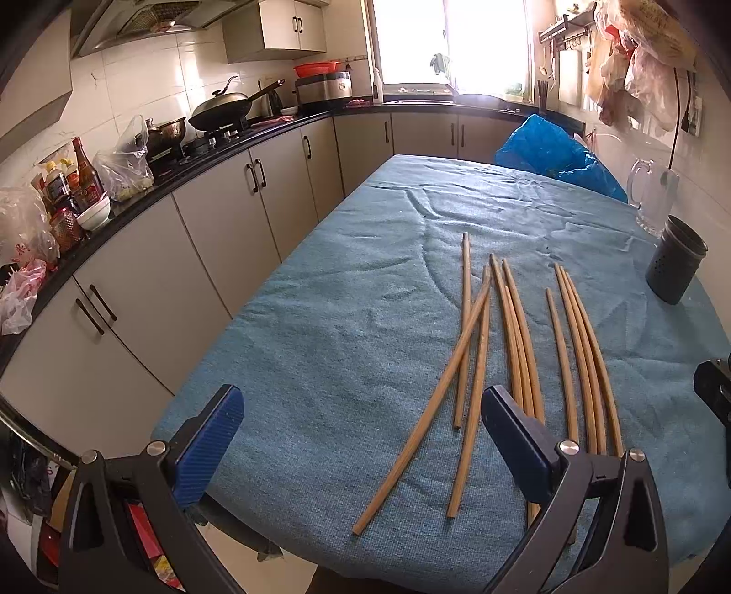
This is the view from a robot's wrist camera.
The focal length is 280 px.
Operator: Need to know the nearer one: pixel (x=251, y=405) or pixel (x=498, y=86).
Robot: pixel (x=251, y=405)
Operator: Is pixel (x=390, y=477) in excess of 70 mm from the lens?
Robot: yes
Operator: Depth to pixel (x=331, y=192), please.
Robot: 1613 mm
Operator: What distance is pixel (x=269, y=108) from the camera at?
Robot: 1412 mm
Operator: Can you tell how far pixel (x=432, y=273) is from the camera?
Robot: 281 mm
